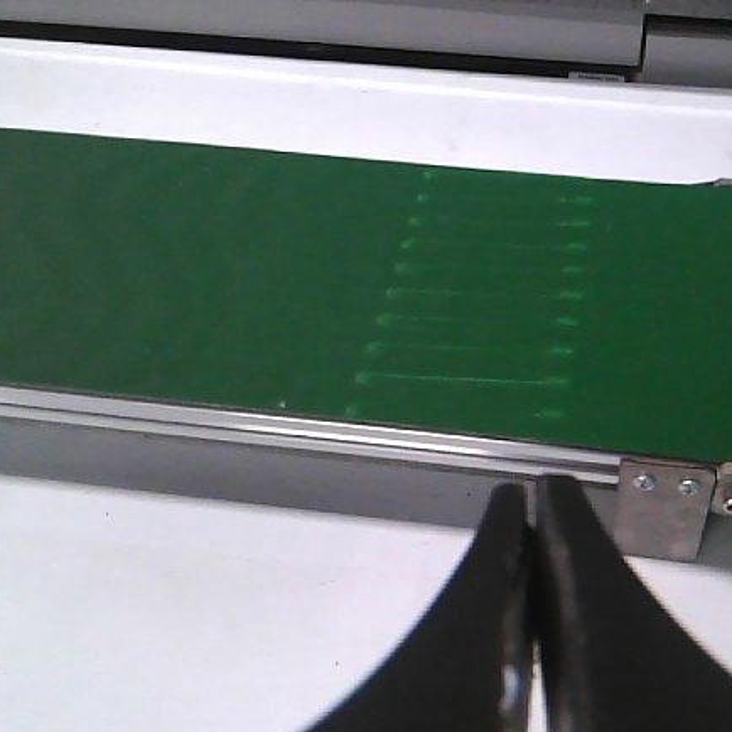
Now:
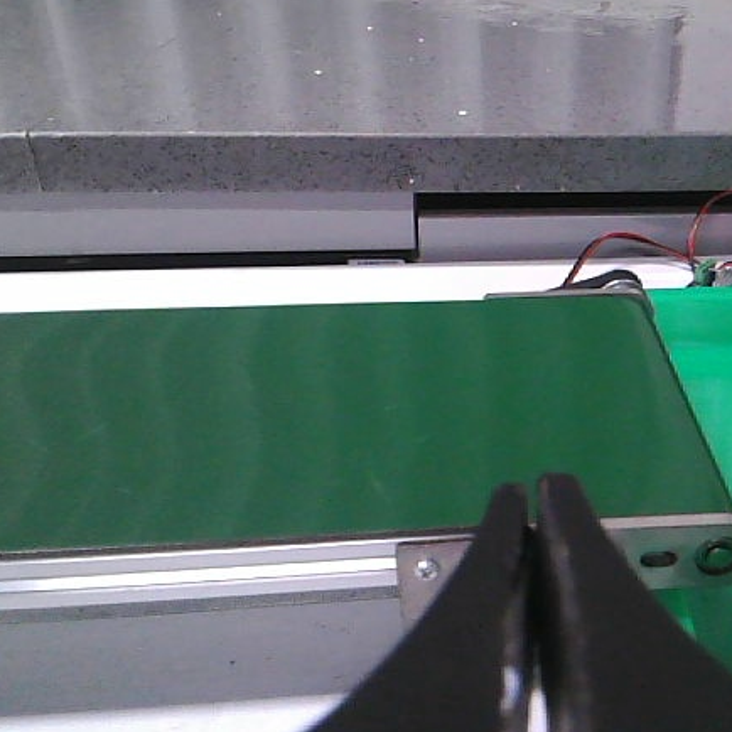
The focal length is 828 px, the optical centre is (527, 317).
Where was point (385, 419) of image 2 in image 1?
[614, 321]
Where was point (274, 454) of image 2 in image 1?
[516, 346]
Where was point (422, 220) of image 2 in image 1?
[650, 37]
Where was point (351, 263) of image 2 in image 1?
[572, 77]
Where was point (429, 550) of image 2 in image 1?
[648, 469]
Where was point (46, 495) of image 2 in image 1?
[334, 359]
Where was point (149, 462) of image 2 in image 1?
[413, 338]
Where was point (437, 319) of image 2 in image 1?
[668, 205]
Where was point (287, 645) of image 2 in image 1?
hidden
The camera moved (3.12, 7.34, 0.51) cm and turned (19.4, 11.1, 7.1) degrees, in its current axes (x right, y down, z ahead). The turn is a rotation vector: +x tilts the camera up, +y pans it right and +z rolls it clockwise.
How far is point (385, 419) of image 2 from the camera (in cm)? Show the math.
Match in image 1: (614, 321)
Lens distortion: small
Without the rotation = (614, 321) rotated by (-19.4, -11.1, -7.1) degrees = (470, 612)
Shift in y = 612 − 419 = 193 px
Pixels from centre = 612 − 317 = 295 px
Depth = (focal length × move down − pixels from centre × move ahead) ÷ shift = (828 × 7.34 − 295 × 0.51) ÷ 193 = (6077.52 − 150.45) ÷ 193 = 5927.07 ÷ 193 = 30.7 cm
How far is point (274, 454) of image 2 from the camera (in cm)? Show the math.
Match in image 1: (516, 346)
Lens distortion: small
Without the rotation = (516, 346) rotated by (-19.4, -11.1, -7.1) degrees = (368, 658)
Shift in y = 658 − 454 = 204 px
Pixels from centre = 658 − 317 = 341 px
Depth = (focal length × move down − pixels from centre × move ahead) ÷ shift = (828 × 7.34 − 341 × 0.51) ÷ 204 = (6077.52 − 173.91) ÷ 204 = 5903.61 ÷ 204 = 28.9 cm
